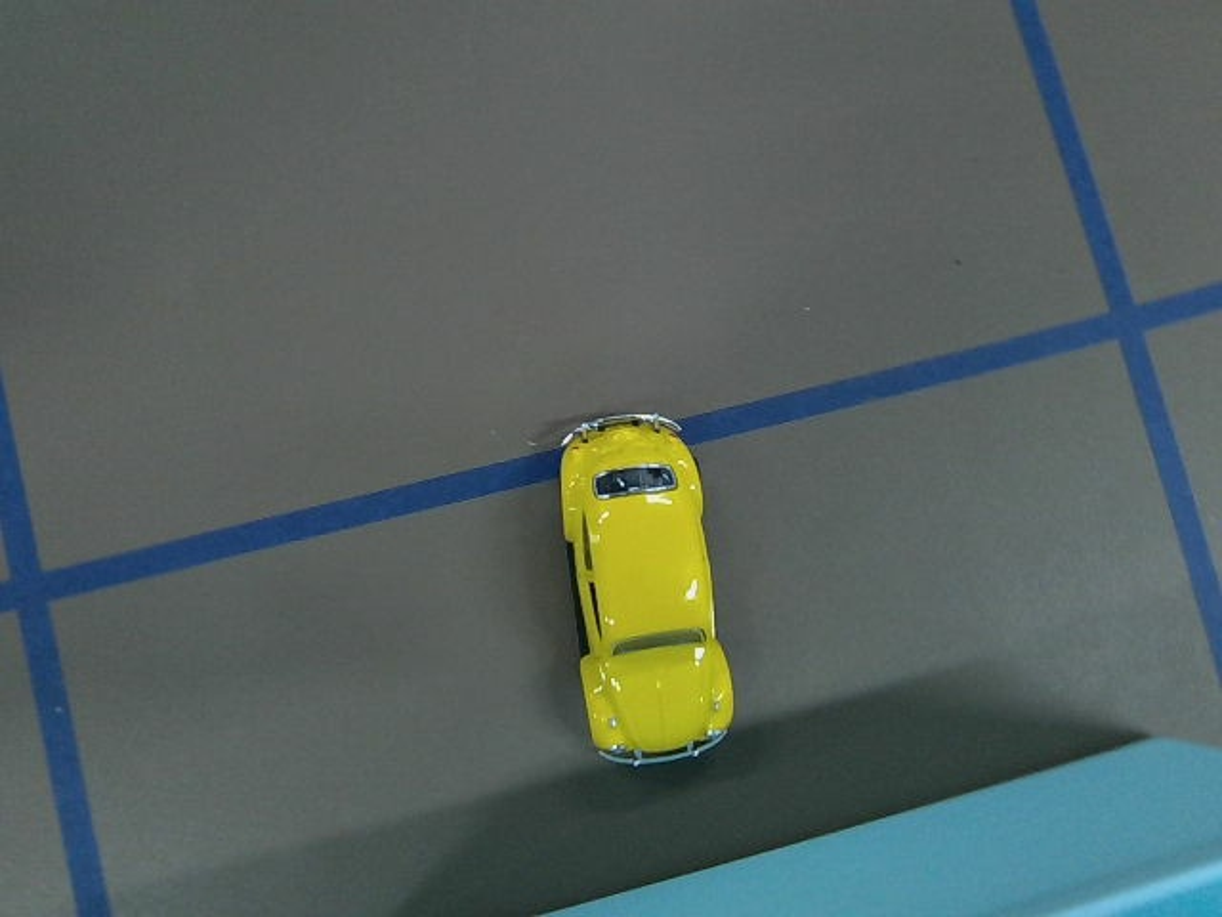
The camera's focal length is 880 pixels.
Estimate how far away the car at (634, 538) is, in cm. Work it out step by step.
Physical size ≈ 11.0 cm
Edges: (615, 415), (668, 758)
Size in the image = √((668 - 615)² + (758 - 415)²) = 347 px
Distance = focal length × physical size / size in the image = 880 × 11.0 / 347 = 27.9 cm
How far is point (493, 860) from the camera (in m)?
0.288
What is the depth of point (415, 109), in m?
0.300
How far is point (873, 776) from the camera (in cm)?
29.9
